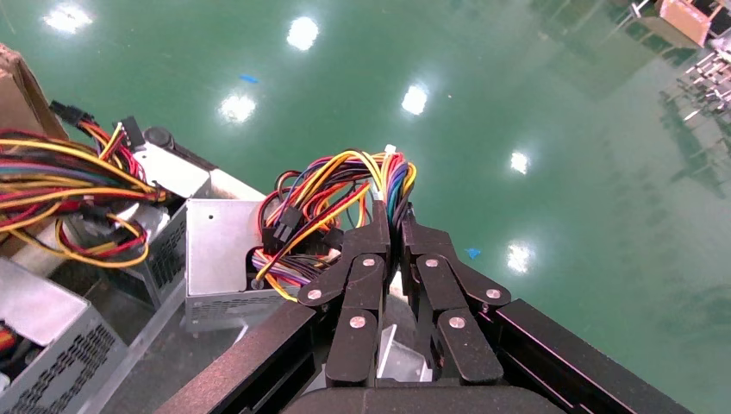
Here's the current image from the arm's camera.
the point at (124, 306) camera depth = 38 centimeters
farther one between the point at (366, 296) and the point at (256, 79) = the point at (256, 79)
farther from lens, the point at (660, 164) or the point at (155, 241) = the point at (660, 164)
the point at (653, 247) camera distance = 213 centimeters
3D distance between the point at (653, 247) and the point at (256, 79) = 231 centimeters
